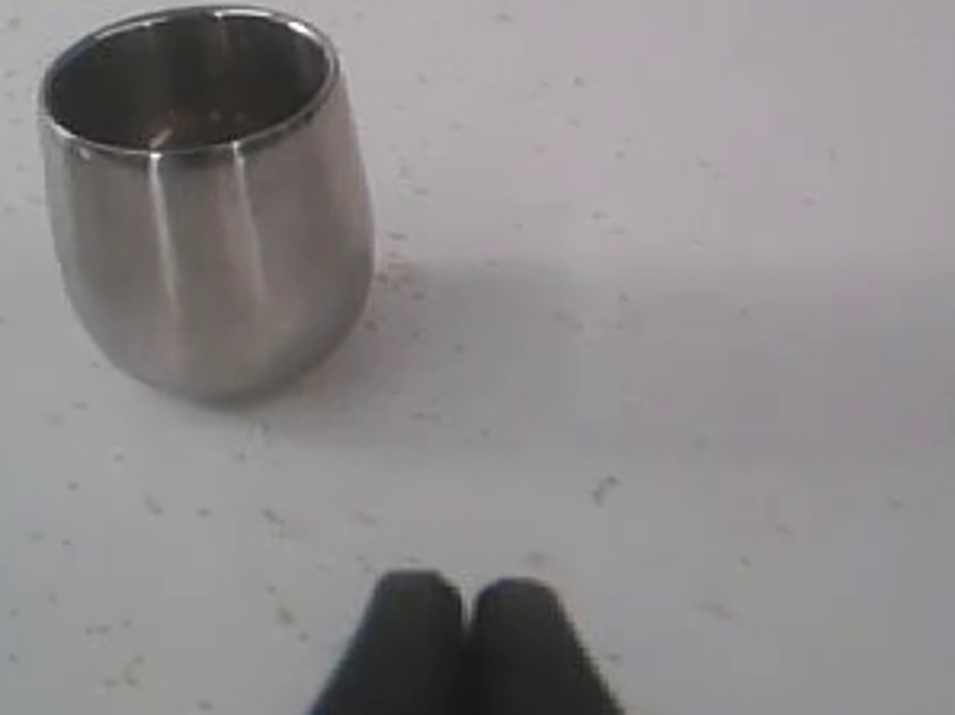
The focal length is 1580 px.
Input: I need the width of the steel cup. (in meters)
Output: 0.075
